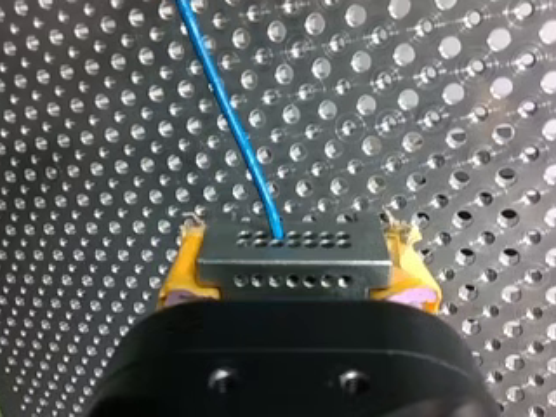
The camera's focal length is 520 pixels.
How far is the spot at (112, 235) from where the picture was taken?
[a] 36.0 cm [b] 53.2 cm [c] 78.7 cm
a
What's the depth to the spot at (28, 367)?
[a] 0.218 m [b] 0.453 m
b
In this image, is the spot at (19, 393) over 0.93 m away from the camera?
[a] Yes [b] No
b
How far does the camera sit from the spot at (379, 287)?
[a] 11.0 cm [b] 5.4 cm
a
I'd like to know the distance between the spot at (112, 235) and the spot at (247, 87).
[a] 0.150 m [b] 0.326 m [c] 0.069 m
a
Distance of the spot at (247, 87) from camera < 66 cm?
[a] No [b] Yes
b
